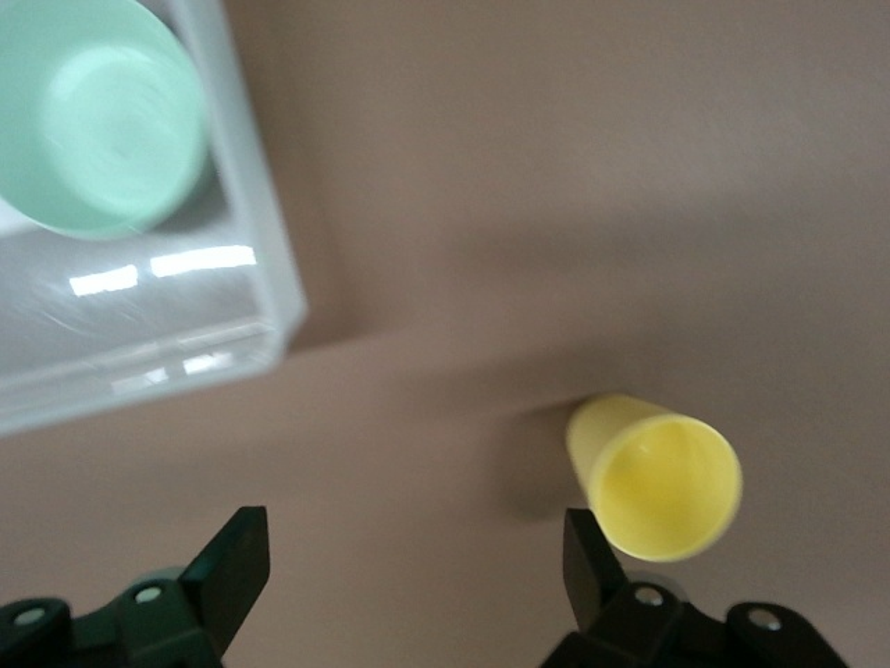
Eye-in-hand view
**With the picture turned half a revolution, where would the gripper lie relative to the cup, right or left?**
right

**If the gripper needs to retreat from the cup, does it go right or left from the camera's viewpoint?**
left

